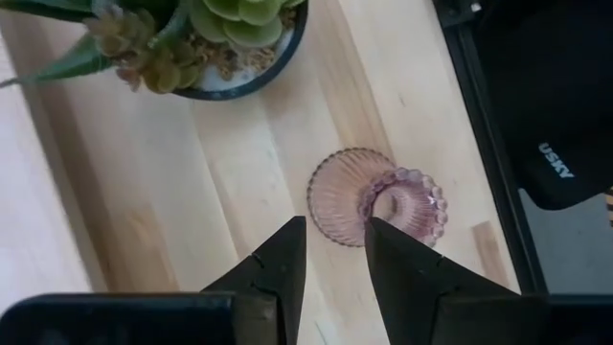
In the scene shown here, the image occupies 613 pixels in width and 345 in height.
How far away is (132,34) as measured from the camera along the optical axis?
113 mm

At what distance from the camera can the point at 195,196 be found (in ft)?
0.680

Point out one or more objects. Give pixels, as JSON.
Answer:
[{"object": "pink ribbed holder", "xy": [373, 195]}]

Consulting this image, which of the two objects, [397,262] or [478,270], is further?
[478,270]

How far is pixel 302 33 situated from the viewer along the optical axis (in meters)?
0.161

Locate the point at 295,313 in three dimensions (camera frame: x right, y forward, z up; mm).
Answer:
(-4, 79, -36)

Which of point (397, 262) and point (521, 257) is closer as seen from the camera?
point (397, 262)

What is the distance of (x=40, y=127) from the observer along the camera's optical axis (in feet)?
0.525

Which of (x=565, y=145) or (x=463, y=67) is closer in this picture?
(x=463, y=67)

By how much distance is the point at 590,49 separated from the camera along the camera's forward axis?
413mm

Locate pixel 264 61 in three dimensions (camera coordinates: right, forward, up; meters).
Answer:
(-0.023, 0.159, 0.058)

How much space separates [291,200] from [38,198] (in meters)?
0.138

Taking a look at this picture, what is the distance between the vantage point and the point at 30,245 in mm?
156

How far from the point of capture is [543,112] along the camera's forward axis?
43.1cm

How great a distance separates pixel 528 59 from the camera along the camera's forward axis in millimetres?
411

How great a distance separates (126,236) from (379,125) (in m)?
0.186

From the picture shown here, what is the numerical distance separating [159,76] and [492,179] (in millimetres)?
225

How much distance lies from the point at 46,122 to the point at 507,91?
1.599 ft
